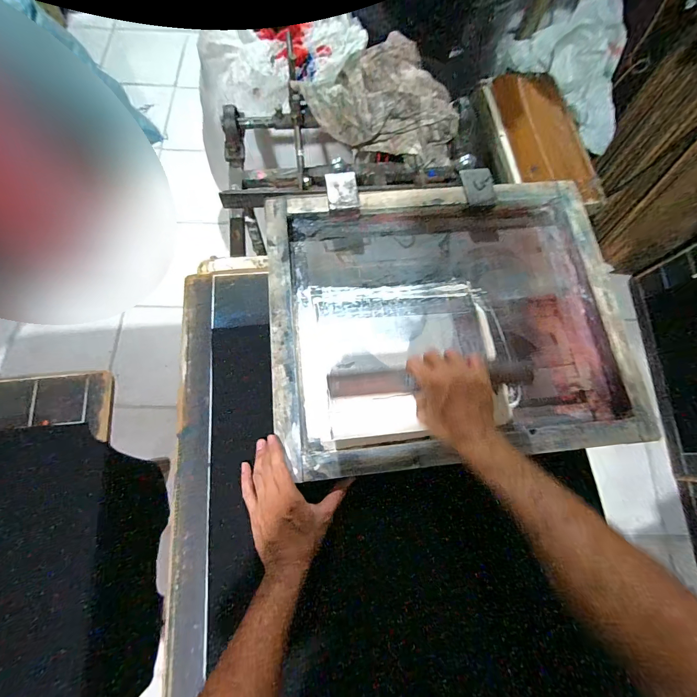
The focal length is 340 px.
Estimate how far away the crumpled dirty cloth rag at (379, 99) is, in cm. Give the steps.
Edges: (373, 45), (440, 166)
Real size ≈ 27.0 cm
Size in pixels = √((440 − 373)² + (166 − 45)²) = 138 px
Depth = focal length × real size / size in pixels = 340 × 27.0 / 138 = 66.5 cm
